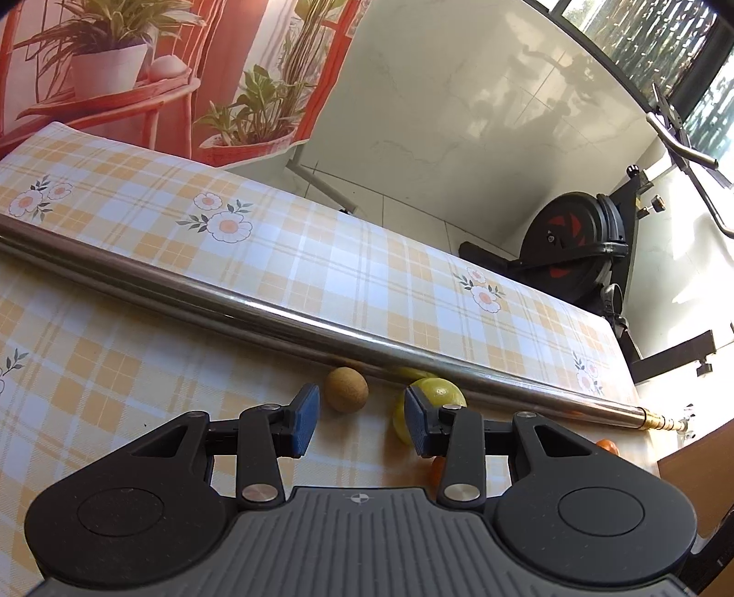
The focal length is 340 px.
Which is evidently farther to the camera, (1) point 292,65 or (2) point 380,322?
(1) point 292,65

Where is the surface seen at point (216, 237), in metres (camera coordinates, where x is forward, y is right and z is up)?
(0.257, -0.117, 0.060)

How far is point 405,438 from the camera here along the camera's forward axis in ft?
0.668

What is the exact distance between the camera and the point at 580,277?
3.151 ft

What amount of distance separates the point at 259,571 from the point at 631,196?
4.073ft

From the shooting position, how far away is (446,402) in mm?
195

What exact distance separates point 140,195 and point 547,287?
3.982 feet

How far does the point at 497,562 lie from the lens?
1.61 inches

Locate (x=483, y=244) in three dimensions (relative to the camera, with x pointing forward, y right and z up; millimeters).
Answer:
(1460, 554, 295)

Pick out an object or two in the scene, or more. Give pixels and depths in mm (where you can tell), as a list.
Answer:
- small brown round fruit (347,389): 202 mm
- yellow-green round citrus fruit (436,391)

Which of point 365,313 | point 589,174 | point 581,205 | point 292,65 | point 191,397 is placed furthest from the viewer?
point 589,174

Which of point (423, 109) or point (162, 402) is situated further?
point (423, 109)

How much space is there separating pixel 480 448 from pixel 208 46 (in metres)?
0.730

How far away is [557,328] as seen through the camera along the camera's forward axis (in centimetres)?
39.0

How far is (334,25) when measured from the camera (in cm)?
66.3

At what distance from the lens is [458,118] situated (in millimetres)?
1073

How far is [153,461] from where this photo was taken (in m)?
0.064

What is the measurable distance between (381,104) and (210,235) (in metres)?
1.042
